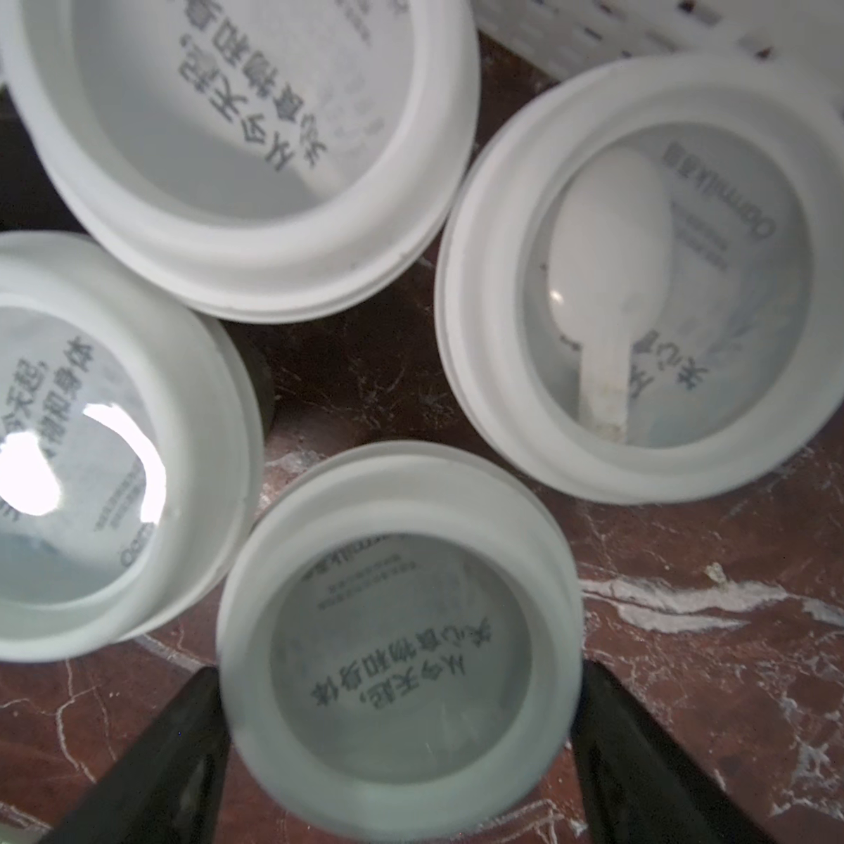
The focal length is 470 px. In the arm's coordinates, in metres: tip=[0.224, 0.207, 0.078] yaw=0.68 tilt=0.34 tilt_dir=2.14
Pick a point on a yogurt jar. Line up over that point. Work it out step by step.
Yogurt jar: at (36, 437)
Where the gripper would land: (405, 685)
Error right in the picture ≈ -0.070 m
Error up in the picture ≈ 0.047 m
Picture right, in the arm's axes = (cos(yaw), sin(yaw)) = (cos(0.68), sin(0.68)) = (0.778, 0.629)
Picture up, in the arm's axes = (-sin(yaw), cos(yaw)) = (-0.629, 0.778)
Move = error right × picture right + error up × picture up = -0.070 × (0.778, 0.629) + 0.047 × (-0.629, 0.778) = (-0.084, -0.007) m
Goal = tip + move = (0.224, 0.207) + (-0.084, -0.007) = (0.140, 0.200) m
Length of the move = √((-0.084)² + (-0.007)²) = 0.084 m
Lined up to begin with (within 0.02 m)? 0.084 ≥ 0.02, so no
